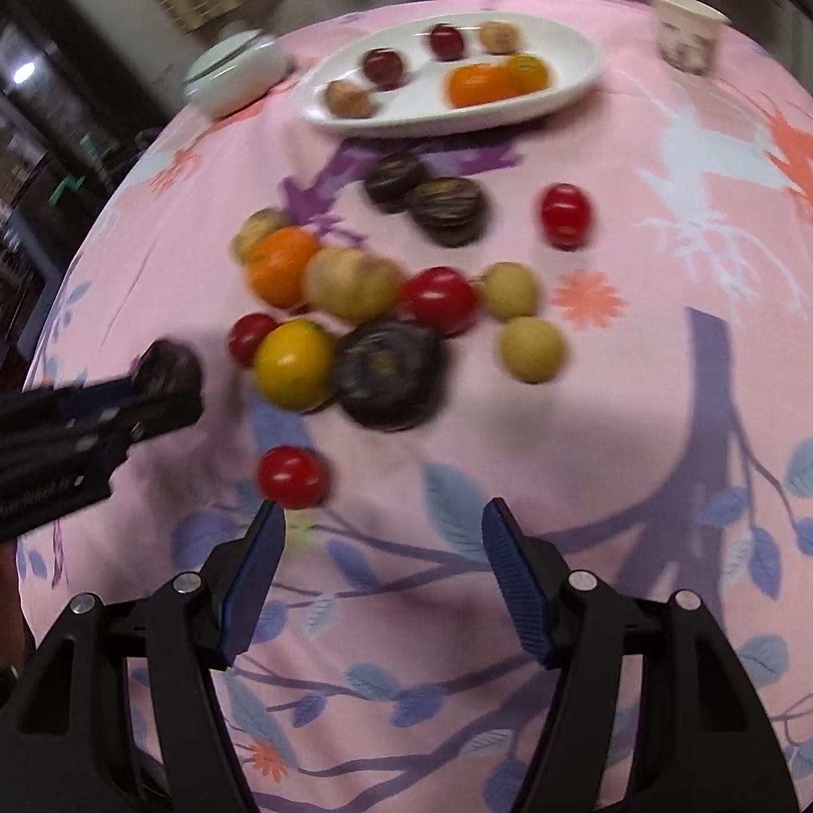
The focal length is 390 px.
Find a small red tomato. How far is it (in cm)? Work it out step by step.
Position in the image: (291, 477)
Endpoints: (293, 446), (293, 510)
Span in the image = 510 - 446 = 64 px
Physical span ≈ 2.7 cm
Distance from the camera = focal length · physical span / span in the image = 390 · 2.7 / 64 = 16.5 cm
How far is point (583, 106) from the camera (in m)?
0.182
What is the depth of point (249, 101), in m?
0.333
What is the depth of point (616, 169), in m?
0.162
